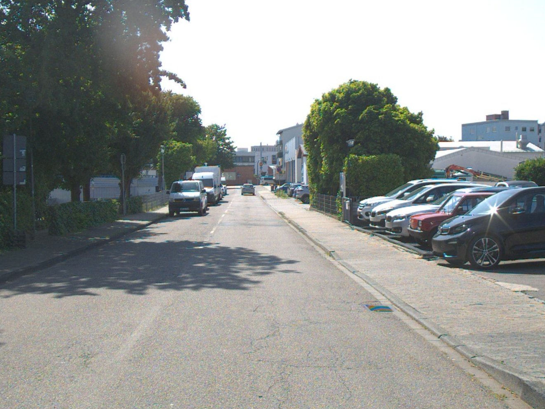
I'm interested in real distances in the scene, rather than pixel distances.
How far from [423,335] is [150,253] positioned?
10822 millimetres

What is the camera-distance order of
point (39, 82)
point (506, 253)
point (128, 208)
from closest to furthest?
point (506, 253) < point (39, 82) < point (128, 208)

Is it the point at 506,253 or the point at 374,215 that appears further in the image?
the point at 374,215

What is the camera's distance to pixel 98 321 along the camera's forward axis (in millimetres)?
8129

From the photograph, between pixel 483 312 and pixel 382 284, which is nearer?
pixel 483 312

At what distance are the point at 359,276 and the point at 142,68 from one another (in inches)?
491

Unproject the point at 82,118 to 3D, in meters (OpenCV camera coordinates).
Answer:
(-6.20, -2.66, 21.61)

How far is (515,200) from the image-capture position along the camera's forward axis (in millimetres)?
13589

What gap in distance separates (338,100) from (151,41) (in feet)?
41.8

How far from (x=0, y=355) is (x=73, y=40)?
48.9ft

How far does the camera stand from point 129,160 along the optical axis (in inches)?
1478

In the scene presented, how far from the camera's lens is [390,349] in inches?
263

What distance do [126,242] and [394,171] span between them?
12997mm

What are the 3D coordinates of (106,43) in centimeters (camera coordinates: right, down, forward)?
(-496, -460, 1979)

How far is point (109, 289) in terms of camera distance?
10.8 meters

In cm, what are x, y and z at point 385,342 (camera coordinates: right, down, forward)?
(120, 139, 710)

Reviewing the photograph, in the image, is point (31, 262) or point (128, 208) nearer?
point (31, 262)

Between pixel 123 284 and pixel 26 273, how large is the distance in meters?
3.29

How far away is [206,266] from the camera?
13.9 meters

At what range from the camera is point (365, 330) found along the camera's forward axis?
25.2ft

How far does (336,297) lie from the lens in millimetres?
10056

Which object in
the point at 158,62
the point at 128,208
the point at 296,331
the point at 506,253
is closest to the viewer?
the point at 296,331

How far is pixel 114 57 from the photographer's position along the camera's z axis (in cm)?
2037
